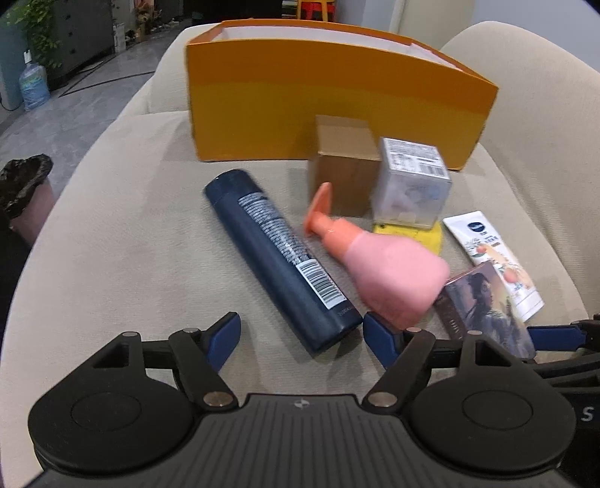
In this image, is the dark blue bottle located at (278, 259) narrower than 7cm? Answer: Yes
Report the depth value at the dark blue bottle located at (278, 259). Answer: Approximately 15.0cm
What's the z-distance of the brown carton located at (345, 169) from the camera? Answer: Approximately 17.6cm
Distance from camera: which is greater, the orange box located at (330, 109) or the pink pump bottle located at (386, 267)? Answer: The orange box
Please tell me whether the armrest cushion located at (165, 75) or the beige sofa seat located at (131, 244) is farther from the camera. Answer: The armrest cushion
